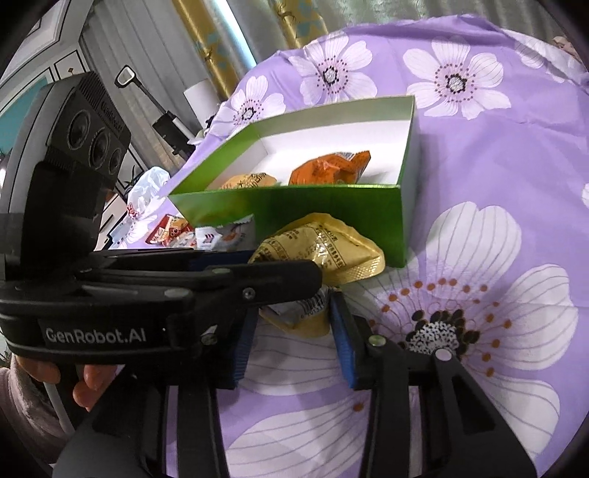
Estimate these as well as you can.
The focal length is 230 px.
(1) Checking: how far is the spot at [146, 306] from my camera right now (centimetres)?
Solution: Looks like 4.3 cm.
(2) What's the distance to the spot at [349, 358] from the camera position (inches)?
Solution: That's 2.8 in.
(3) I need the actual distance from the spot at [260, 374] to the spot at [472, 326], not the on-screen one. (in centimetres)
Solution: They're about 13.8 cm apart.
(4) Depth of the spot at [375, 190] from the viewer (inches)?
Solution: The depth is 4.3 in.
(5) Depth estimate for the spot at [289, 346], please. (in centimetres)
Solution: About 13.8 cm.
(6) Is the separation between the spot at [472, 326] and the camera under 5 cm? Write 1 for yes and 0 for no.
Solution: 0
